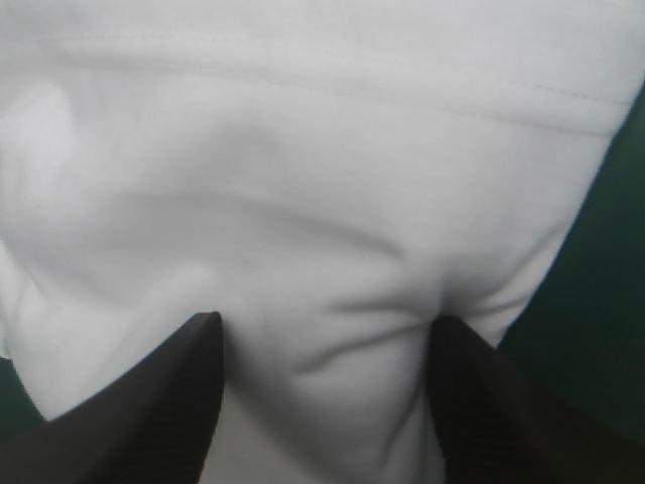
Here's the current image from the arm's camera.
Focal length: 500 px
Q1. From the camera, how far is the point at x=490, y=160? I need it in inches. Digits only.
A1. 4.1

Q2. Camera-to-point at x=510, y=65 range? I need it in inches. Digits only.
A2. 3.9

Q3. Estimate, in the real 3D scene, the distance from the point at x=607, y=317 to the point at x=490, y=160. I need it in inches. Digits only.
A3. 1.7

